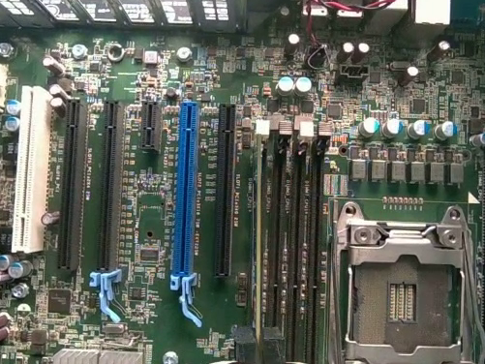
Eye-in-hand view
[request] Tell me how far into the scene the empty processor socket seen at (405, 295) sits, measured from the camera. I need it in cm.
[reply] 20 centimetres.
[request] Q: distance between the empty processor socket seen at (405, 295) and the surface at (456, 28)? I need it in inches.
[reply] 6 inches.
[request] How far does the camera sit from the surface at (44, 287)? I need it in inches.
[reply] 8 inches.
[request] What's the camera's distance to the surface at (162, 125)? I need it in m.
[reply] 0.21 metres.
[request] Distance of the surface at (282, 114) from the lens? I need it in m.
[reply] 0.21 metres.
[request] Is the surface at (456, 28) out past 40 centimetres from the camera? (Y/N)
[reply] N.
